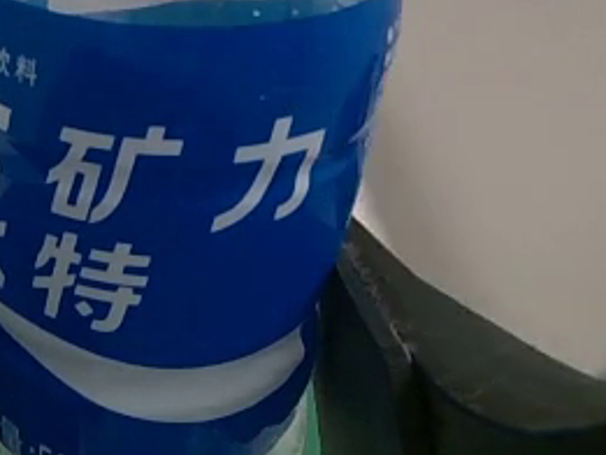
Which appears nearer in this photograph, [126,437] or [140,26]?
[140,26]

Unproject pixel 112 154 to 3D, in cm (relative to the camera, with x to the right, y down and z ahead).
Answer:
(-1.8, -0.7, 8.3)

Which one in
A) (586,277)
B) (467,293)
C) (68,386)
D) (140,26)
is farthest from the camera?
(467,293)

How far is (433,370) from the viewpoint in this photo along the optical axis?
8.3 cm

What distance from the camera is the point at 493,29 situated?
896 millimetres

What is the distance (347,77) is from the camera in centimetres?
8.9

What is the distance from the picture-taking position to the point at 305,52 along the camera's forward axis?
8.3 cm

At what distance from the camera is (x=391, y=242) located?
3.306 feet

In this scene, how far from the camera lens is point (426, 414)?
0.067 metres

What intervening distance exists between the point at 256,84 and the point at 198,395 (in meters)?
0.040

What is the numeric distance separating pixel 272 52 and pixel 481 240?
88.1cm

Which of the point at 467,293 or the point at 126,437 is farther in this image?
the point at 467,293

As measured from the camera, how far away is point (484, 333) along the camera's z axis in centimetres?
9.5

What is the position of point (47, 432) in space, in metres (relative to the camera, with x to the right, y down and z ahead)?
(-0.030, 0.024, 0.107)

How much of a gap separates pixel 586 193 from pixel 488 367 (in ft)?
2.708

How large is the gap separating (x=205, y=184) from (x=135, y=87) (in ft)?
0.041

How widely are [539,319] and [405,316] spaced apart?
0.854 metres

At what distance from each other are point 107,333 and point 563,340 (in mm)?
859

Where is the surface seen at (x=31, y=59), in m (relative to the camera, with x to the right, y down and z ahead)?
(-0.024, -0.015, 0.079)

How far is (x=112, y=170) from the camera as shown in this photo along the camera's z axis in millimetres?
84

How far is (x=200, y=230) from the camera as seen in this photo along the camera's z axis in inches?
3.56

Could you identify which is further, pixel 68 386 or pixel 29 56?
pixel 68 386

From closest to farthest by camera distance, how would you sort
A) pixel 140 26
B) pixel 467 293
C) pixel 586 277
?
pixel 140 26
pixel 586 277
pixel 467 293
